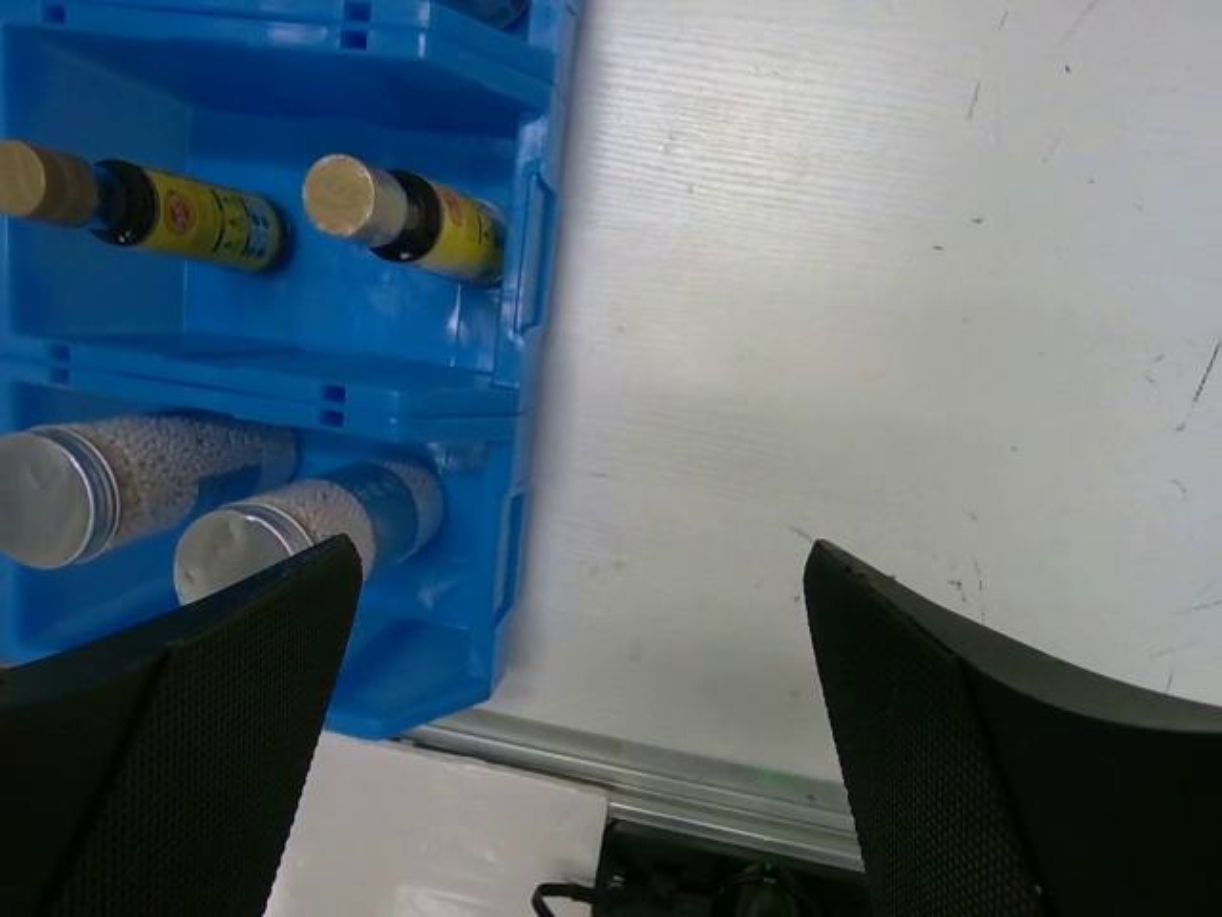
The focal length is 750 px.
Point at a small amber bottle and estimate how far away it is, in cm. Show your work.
Pixel: (134, 205)
Edges: (133, 244), (148, 169)
Size in the image = √((148 − 133)² + (244 − 169)²) = 76 px
Real size ≈ 3.3 cm
Depth = focal length × real size / size in the image = 750 × 3.3 / 76 = 32.6 cm
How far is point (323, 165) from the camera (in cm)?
25.6
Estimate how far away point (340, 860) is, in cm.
48.7
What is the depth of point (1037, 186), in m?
0.359
